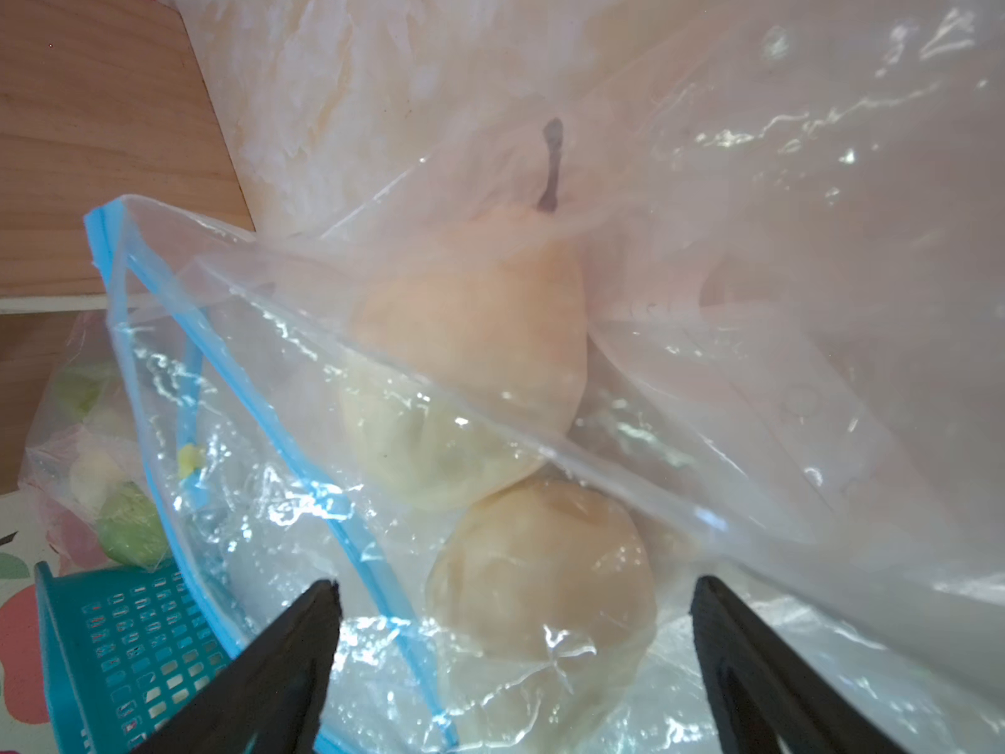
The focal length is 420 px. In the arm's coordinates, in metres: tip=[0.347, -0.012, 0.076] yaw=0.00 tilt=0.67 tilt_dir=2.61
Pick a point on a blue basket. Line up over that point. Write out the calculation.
Blue basket: pixel (128, 642)
Going straight down, the gripper lands at: (560, 555)
Error right in the picture ≈ -0.333 m
Error up in the picture ≈ -0.166 m
Picture right, in the arm's axes = (cos(yaw), sin(yaw)) = (cos(0.00), sin(0.00)) = (1.000, 0.000)
Picture up, in the arm's axes = (-sin(yaw), cos(yaw)) = (0.000, 1.000)
Move = error right · picture right + error up · picture up = -0.333 · (1.000, 0.000) + (-0.166) · (0.000, 1.000) = (-0.333, -0.166) m
Goal = tip + move = (0.347, -0.012) + (-0.333, -0.166) = (0.014, -0.178) m
Length of the move = √((-0.333)² + (-0.166)²) = 0.372 m
Lined up to begin with (within 0.02 m)? 0.372 ≥ 0.02, so no
